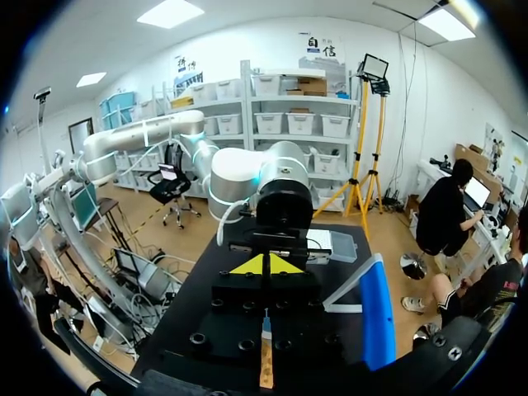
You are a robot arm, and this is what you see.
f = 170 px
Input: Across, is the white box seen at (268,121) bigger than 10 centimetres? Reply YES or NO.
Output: YES
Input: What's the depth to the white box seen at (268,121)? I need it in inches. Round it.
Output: 67 inches
